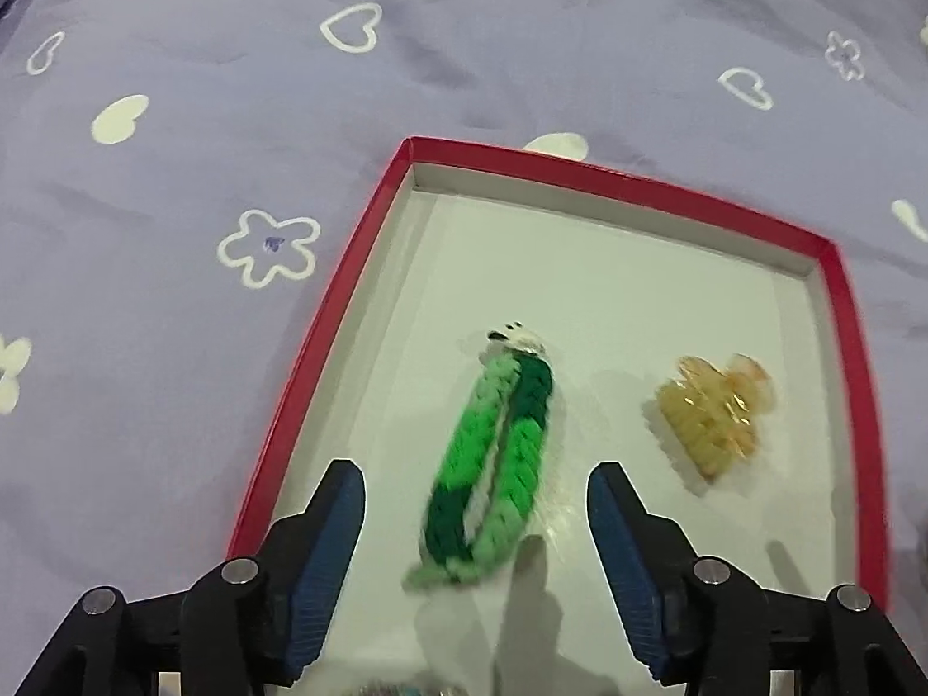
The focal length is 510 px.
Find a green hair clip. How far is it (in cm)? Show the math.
Location: (509, 399)
Opposite edges: (446, 450), (538, 481)
Size in pixels = √((538 − 446)² + (481 − 450)²) = 97 px
Real size ≈ 3.0 cm
Distance = focal length × real size ÷ size in pixels = 510 × 3.0 ÷ 97 = 15.8 cm
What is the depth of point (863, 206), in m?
0.236
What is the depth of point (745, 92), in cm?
25.6
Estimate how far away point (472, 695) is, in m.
0.128
